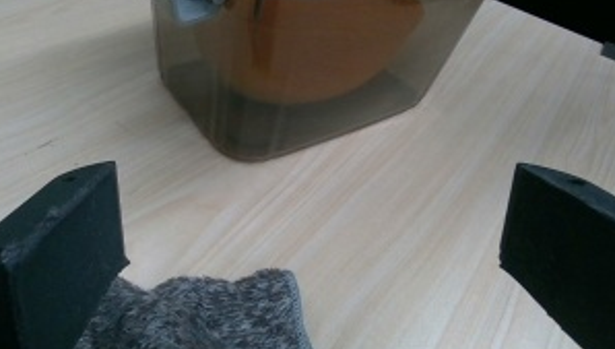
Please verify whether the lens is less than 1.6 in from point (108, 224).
no
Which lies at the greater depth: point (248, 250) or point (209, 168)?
point (209, 168)
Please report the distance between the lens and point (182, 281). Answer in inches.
7.7 in
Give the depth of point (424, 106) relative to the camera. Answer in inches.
14.9 in
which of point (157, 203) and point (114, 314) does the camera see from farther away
point (157, 203)
